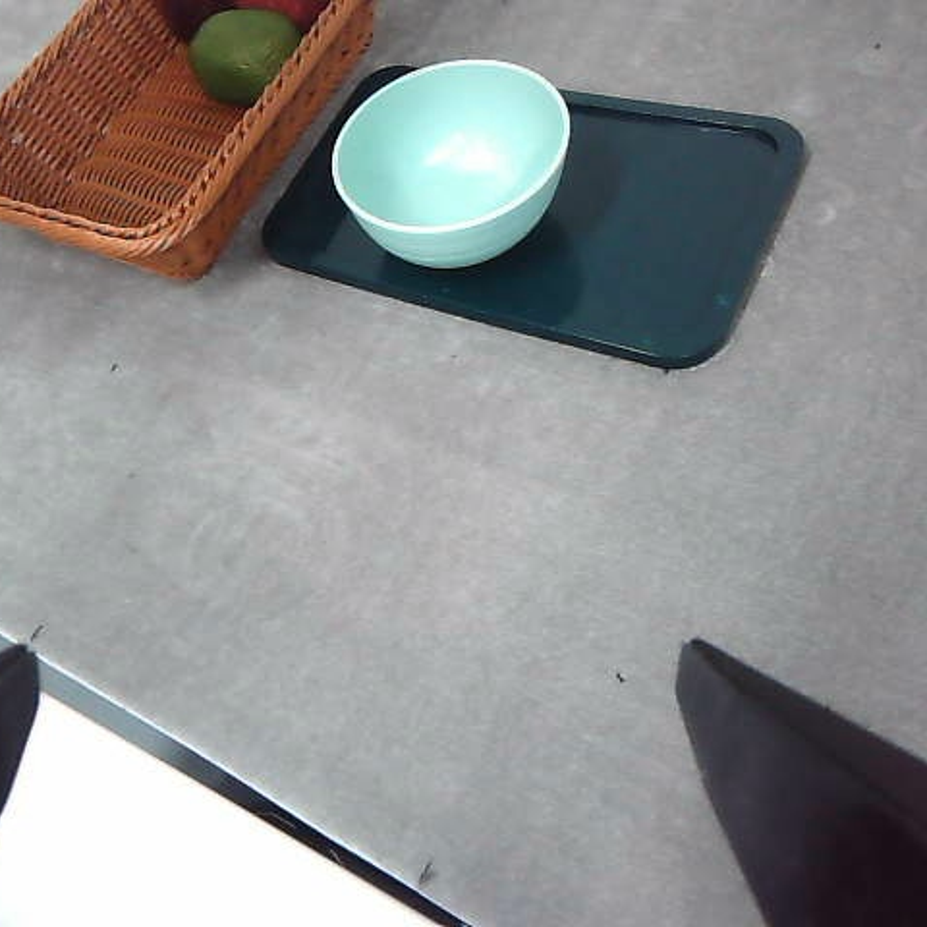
Say whether the arm needs to shift left or right to align with the bowl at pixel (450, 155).
[A] right
[B] left
A
vertical gripper-frame offset to the bowl?
[A] up 55 mm
[B] down 55 mm
A
Estimate how much forward motion is left before the fingertips draw level with the bowl.
[A] 95 mm
[B] 253 mm
[C] 155 mm
[D] 413 mm
D
